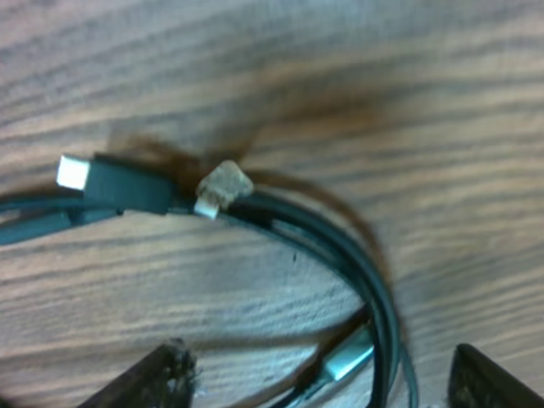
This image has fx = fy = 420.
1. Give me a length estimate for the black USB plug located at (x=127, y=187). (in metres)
That's around 0.035 metres.
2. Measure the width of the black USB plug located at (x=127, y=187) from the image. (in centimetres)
About 1.2 centimetres, judging by the image.
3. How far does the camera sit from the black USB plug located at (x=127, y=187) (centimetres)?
Maybe 11.8 centimetres.
